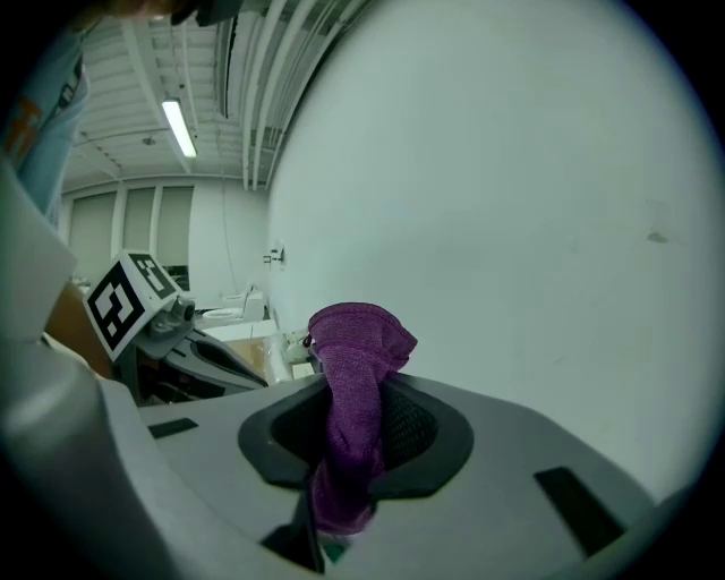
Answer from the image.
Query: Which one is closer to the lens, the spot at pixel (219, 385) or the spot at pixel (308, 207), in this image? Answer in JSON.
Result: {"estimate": "spot at pixel (219, 385)"}
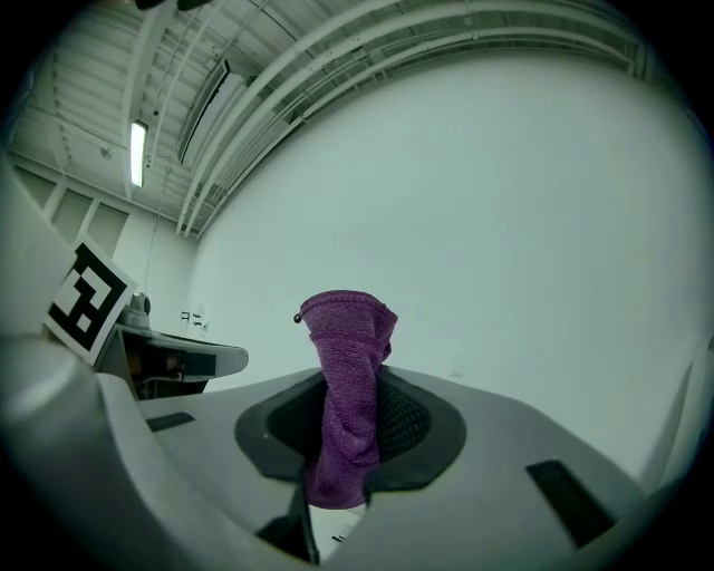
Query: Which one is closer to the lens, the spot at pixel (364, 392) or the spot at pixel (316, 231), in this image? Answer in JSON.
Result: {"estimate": "spot at pixel (364, 392)"}
